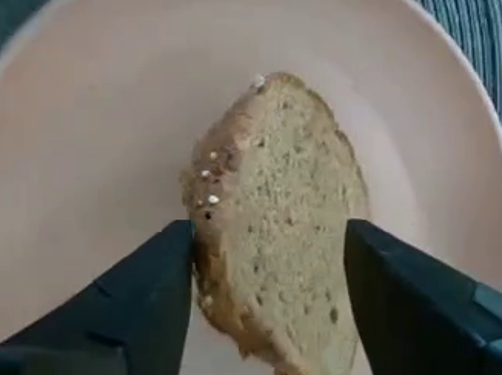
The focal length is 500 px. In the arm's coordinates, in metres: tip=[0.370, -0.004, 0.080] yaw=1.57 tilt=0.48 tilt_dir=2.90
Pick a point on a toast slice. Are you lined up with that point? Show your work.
Toast slice: pixel (273, 234)
Where the gripper would land: (276, 246)
Error right in the image ~ -0.001 m
Error up in the image ~ 0.003 m
Image right, in the arm's axes = (cos(yaw), sin(yaw)) = (cos(1.57), sin(1.57)) = (0.001, 1.000)
Image up, in the arm's axes = (-sin(yaw), cos(yaw)) = (-1.000, 0.001)
Move = error right * image right + error up * image up = -0.001 * (0.001, 1.000) + 0.003 * (-1.000, 0.001) = (-0.003, -0.001) m
New position = tip + move = (0.370, -0.004) + (-0.003, -0.001) = (0.367, -0.005) m
Length of the move = sqrt((-0.003)**2 + (-0.001)**2) = 0.003 m
Lined up (within 0.02 m)? 0.003 < 0.02, so yes
